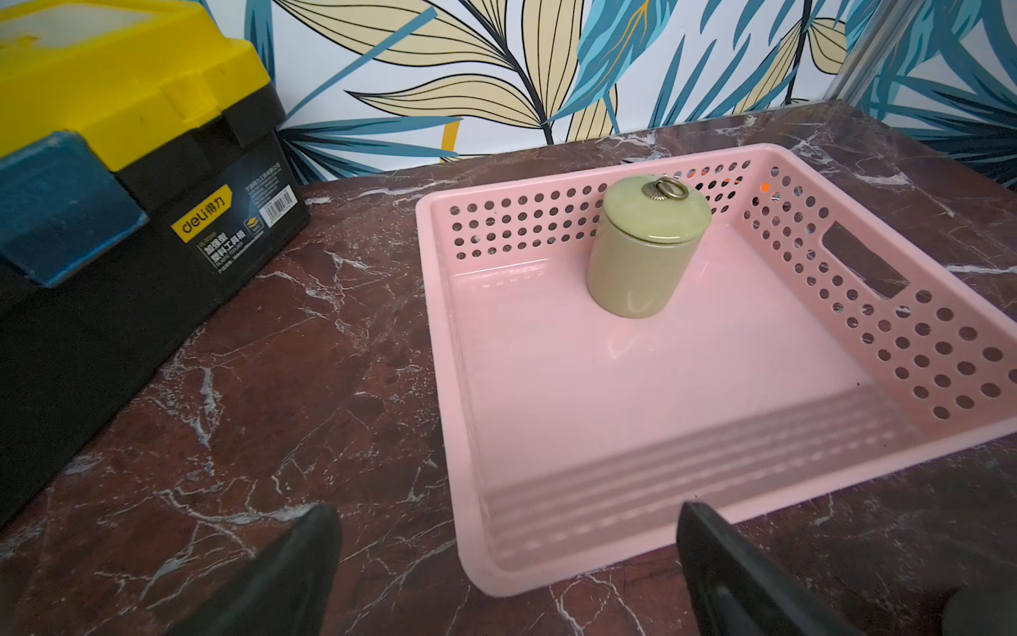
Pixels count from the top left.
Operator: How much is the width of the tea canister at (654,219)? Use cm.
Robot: 7.5cm
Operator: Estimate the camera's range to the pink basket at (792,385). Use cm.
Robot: 27.9cm
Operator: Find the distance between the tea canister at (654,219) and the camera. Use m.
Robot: 0.253m
